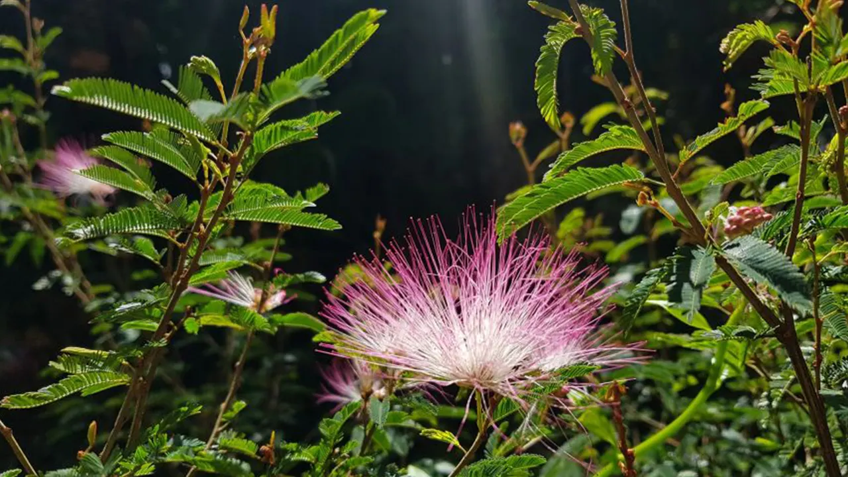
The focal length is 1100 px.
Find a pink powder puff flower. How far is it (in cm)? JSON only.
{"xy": [477, 311], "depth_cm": 25.2}
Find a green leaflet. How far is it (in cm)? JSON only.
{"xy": [134, 103], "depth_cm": 19.9}
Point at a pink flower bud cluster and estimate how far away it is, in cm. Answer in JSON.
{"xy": [744, 220], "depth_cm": 21.5}
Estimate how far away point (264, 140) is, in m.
0.21
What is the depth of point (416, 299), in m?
0.24
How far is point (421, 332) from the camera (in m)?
0.25
